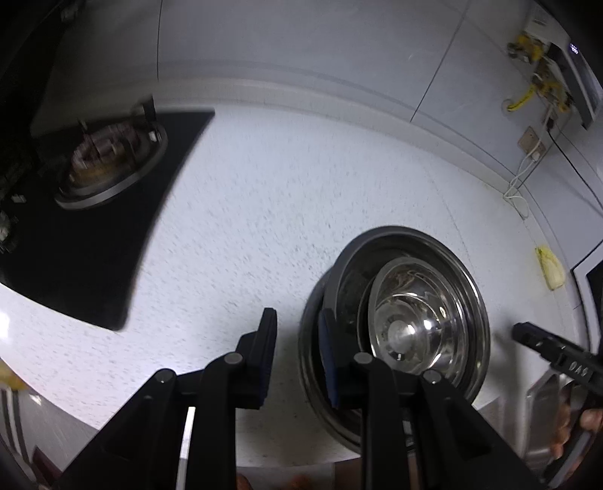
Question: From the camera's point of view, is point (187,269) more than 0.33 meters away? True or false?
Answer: false

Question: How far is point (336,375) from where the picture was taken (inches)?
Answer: about 2.9 inches

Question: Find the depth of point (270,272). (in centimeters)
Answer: about 21.6 centimeters

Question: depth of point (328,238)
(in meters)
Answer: about 0.259 meters

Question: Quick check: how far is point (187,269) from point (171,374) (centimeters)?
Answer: about 14.5 centimeters

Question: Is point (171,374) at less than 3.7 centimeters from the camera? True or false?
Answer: false

